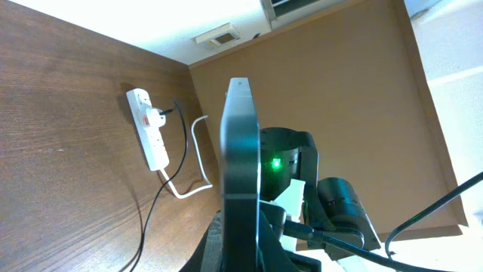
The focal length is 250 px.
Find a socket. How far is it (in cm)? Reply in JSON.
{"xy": [149, 121], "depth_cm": 57.4}
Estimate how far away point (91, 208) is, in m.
0.426
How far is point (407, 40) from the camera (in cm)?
81.5
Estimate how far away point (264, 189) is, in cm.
25.1
